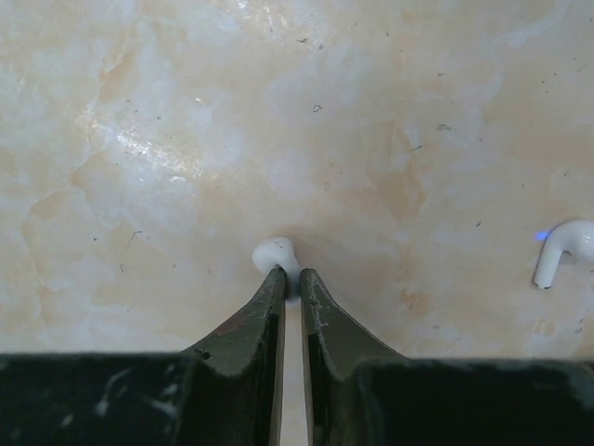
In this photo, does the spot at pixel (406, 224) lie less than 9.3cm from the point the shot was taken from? no
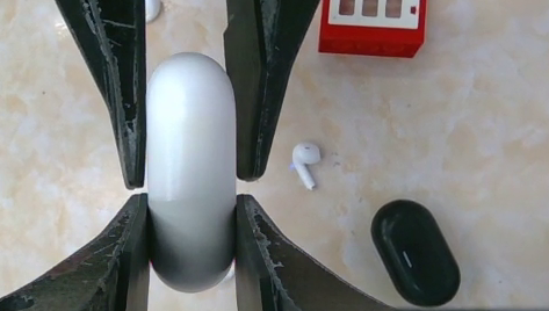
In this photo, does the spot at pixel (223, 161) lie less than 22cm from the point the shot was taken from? yes
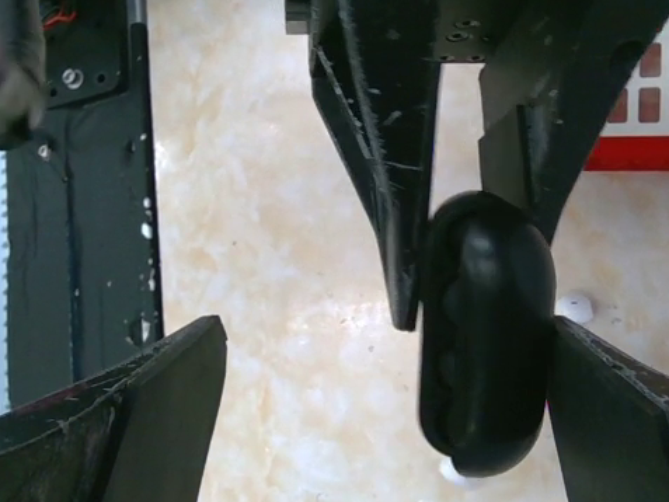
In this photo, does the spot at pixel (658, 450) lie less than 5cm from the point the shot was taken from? no
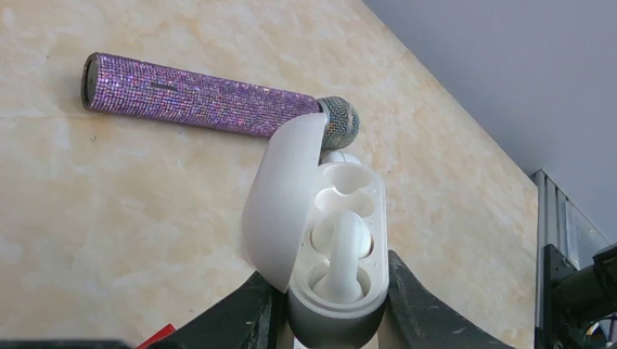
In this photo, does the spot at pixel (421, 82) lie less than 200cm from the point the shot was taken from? yes
